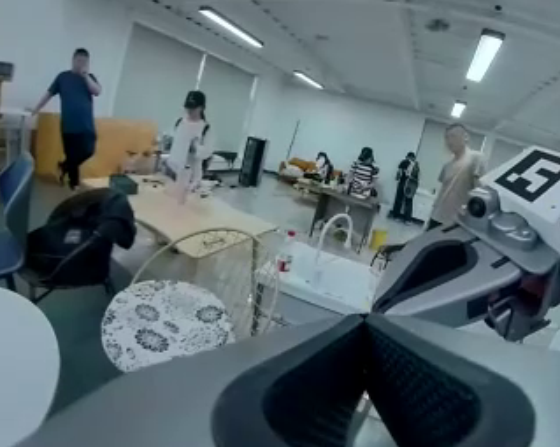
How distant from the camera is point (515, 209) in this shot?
138 millimetres

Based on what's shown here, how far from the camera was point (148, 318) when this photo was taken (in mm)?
872

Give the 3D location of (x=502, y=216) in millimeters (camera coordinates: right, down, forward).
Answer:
(157, -1, 146)

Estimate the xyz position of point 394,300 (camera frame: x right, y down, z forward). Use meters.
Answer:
(0.074, 0.054, 0.165)

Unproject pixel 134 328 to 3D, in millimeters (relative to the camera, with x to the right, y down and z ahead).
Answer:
(-458, 325, 805)

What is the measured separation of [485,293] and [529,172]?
104 millimetres

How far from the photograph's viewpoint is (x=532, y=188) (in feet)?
0.427

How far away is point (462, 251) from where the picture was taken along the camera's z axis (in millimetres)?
166

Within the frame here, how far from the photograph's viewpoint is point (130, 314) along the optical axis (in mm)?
840

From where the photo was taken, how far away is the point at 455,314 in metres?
0.143

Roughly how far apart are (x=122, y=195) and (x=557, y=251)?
1478 millimetres

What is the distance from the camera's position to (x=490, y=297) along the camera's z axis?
134mm

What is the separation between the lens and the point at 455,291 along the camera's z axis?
140 millimetres

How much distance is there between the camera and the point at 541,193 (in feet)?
0.401
